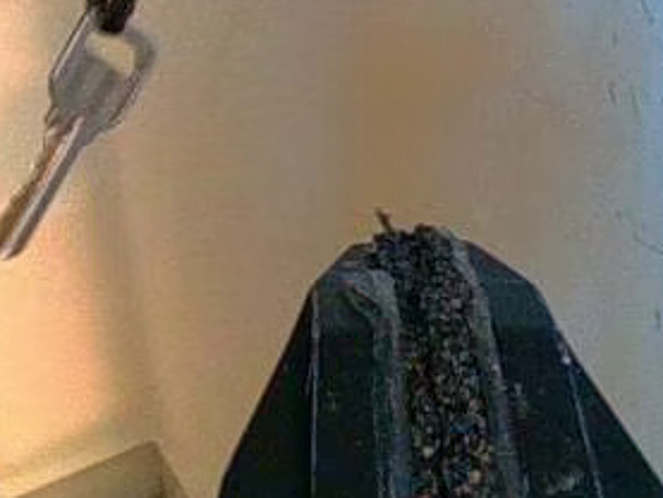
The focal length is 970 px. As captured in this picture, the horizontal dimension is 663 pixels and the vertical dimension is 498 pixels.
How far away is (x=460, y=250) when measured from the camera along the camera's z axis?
9.5 centimetres

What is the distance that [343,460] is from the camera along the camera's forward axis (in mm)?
76

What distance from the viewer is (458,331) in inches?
3.38

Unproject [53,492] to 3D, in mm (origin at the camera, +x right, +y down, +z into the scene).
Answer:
(-281, 242, 996)

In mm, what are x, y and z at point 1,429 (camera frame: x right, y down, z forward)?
(-320, 172, 945)

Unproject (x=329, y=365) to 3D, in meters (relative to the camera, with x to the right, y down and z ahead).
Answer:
(0.000, 0.010, 0.085)

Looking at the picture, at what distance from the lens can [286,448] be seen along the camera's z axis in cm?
8.1

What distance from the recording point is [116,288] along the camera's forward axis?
920mm

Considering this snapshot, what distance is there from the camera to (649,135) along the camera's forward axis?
0.251 m

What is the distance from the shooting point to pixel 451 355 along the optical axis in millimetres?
84

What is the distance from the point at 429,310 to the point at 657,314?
0.195 meters

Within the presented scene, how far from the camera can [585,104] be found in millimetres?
269

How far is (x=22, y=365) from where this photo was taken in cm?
92.4

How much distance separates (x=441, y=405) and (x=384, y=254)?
0.020m
